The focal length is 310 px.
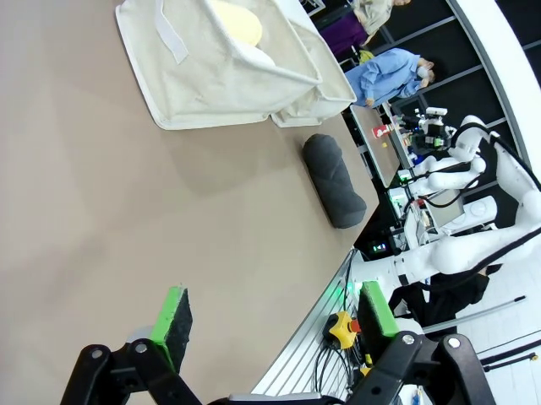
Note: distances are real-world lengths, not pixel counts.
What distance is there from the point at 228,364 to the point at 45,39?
419 mm

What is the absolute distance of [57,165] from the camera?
0.23m

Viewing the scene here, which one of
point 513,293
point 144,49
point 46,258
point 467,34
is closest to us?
point 46,258

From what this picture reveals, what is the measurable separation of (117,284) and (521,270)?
4316mm

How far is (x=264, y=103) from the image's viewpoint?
1.475 ft

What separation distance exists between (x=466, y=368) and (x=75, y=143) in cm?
32.2

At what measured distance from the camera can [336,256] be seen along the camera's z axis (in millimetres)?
625

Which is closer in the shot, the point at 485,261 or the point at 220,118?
the point at 220,118

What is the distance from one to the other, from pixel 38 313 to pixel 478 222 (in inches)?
185.09

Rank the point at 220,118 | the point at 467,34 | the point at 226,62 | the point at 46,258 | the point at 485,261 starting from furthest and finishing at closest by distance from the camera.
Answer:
the point at 467,34
the point at 485,261
the point at 220,118
the point at 226,62
the point at 46,258

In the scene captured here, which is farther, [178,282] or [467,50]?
[467,50]

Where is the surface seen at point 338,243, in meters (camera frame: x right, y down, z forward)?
(0.149, 0.078, 0.652)

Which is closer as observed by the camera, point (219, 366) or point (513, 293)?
point (219, 366)

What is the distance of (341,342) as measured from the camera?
0.73m

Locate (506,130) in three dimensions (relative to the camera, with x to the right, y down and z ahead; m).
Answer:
(3.335, -1.090, 3.302)

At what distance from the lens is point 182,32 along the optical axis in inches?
11.55

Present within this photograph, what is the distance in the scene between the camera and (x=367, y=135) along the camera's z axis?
1968mm

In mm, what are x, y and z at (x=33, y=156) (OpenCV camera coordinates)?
(-205, -44, 207)

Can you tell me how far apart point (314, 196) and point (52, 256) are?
0.51 metres

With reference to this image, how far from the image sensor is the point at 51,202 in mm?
213

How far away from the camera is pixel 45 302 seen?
18.2 cm

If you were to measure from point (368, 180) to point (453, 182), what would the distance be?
1073 millimetres

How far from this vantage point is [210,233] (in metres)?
0.36
